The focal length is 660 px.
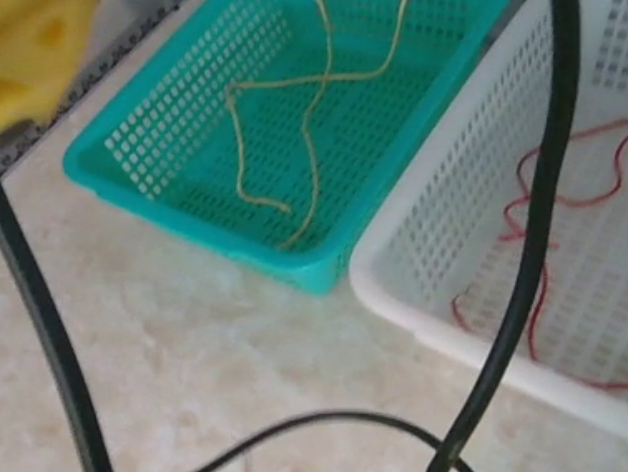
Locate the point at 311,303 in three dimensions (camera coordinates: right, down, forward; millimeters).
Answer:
(-3, 54, 525)

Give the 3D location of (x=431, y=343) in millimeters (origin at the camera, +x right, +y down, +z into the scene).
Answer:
(65, 61, 375)

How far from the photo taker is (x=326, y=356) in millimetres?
495

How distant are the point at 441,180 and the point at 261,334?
0.180 metres

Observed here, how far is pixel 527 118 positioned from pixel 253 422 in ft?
1.085

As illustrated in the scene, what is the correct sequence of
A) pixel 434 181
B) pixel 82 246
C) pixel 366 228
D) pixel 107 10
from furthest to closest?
1. pixel 107 10
2. pixel 82 246
3. pixel 434 181
4. pixel 366 228

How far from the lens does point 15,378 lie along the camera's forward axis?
1.746 ft

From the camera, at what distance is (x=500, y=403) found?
45.1cm

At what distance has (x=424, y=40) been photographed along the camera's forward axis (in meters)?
0.651

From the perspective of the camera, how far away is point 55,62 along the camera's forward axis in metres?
0.084

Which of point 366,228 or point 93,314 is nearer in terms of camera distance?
point 366,228

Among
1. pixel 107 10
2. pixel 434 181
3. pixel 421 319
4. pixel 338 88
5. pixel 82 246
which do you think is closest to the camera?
pixel 421 319

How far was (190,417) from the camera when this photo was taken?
0.482 m

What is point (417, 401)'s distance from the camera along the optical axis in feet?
1.514

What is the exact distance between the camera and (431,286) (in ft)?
1.602

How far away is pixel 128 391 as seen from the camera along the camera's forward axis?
0.505 m

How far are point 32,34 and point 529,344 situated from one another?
1.438ft

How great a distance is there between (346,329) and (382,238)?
0.356 feet

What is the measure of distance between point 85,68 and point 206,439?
1.794 feet

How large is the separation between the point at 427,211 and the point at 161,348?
0.779 ft

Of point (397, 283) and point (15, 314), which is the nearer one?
point (397, 283)

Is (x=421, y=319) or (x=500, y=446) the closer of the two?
(x=421, y=319)

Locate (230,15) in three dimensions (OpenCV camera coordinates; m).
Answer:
(-0.081, -0.211, 0.632)
